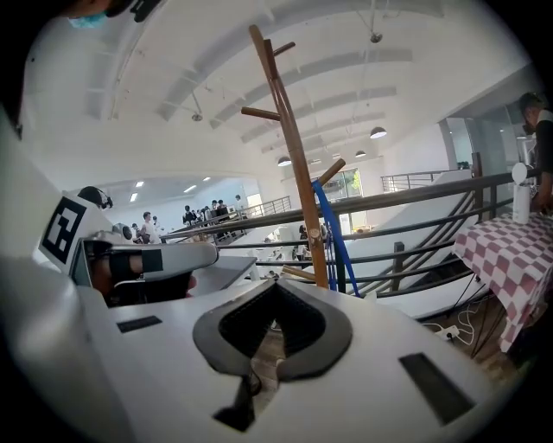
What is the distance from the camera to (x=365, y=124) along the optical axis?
3805 mm

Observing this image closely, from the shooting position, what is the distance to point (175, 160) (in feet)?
8.310

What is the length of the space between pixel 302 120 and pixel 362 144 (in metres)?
2.967

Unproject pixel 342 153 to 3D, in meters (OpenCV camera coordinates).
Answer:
(3.003, -2.854, 5.285)

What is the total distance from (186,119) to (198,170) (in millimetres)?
1325

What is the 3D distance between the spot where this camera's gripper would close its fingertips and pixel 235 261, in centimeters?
92.6

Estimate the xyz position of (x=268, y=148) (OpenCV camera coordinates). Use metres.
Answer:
(-0.361, -2.778, 5.015)

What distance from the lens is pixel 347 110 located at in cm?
326.2

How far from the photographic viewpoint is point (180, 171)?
267.3 centimetres

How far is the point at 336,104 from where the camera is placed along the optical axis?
304.8 cm

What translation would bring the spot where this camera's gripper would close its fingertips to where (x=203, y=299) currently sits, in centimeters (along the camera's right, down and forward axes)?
(-4.0, 0.1, -3.7)

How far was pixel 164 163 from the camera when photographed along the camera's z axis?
2.301m

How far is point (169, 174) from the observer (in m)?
2.463

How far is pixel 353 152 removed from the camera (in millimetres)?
5037

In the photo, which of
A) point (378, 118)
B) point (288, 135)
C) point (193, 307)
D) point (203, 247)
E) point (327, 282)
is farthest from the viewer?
point (378, 118)

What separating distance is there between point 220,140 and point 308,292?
4695 mm

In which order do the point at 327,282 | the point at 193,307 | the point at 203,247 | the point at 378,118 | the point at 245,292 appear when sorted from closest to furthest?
the point at 193,307 < the point at 245,292 < the point at 203,247 < the point at 327,282 < the point at 378,118

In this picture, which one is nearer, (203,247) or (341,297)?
(341,297)

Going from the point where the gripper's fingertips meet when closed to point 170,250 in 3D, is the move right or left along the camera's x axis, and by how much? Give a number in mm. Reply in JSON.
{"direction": "left", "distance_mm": 87}

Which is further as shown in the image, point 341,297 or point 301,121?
point 301,121

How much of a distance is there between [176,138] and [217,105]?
4.158 feet

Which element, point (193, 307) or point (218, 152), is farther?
point (218, 152)

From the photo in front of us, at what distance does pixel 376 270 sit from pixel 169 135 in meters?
5.351

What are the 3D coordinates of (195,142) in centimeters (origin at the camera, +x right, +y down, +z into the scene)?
(-220.8, -199.5, 292.9)

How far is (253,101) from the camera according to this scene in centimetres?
264.8

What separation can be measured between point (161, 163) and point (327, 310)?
11.810 feet

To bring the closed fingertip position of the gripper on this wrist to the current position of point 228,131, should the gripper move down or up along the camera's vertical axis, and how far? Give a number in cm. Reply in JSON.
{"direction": "up", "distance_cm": 277.9}
